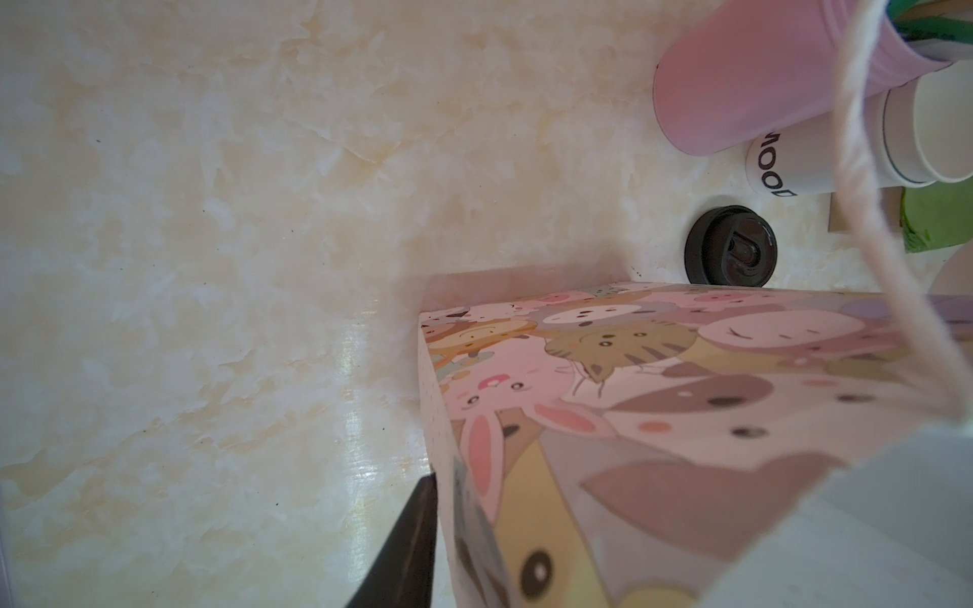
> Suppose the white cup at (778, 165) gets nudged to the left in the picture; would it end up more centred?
yes
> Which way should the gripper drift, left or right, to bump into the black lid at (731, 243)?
right
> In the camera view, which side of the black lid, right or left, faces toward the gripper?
left
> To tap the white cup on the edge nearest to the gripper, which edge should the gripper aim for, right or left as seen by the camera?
left
